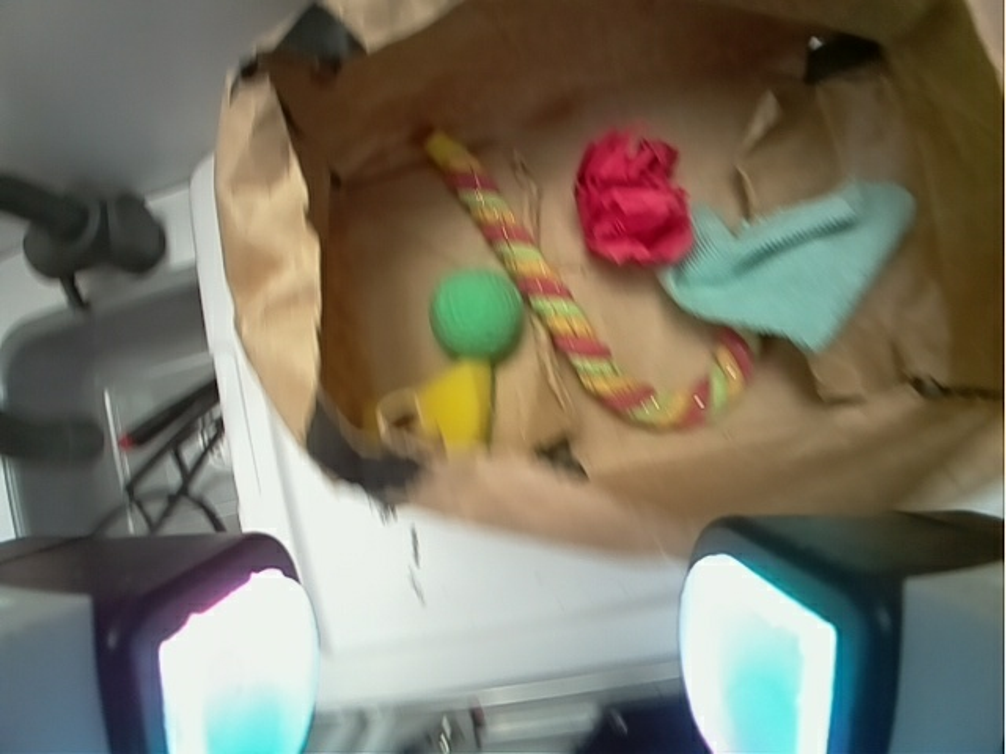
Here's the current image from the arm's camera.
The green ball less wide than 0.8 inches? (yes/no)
No
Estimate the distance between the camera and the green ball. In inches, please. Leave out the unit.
9.4
